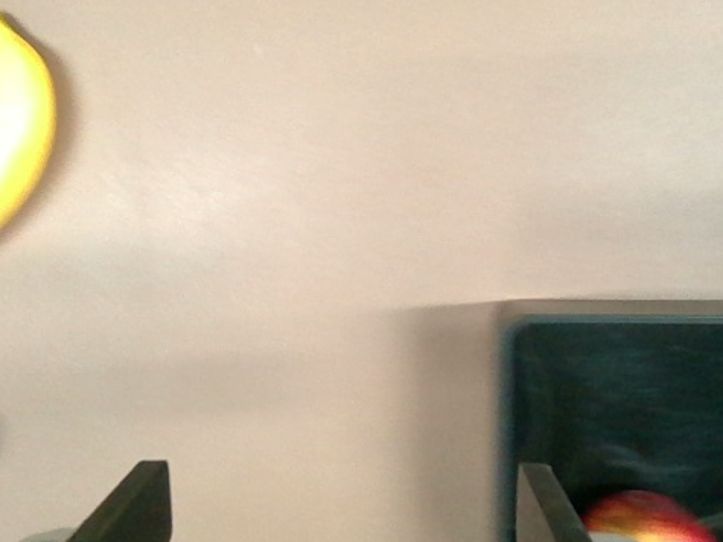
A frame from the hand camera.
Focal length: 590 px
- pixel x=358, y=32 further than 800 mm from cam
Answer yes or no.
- no
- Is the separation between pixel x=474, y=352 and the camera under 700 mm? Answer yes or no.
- yes
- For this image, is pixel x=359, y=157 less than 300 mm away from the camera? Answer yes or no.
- no
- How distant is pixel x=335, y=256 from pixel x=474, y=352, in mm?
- 108 mm
